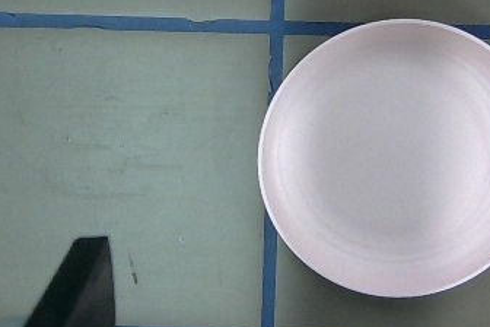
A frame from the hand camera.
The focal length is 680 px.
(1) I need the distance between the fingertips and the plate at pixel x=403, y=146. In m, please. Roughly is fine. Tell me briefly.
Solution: Around 0.34 meters, I'd say.
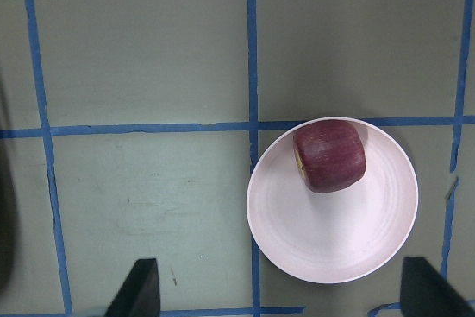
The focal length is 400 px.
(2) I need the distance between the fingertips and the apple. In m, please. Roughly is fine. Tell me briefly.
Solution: Around 0.25 meters, I'd say.
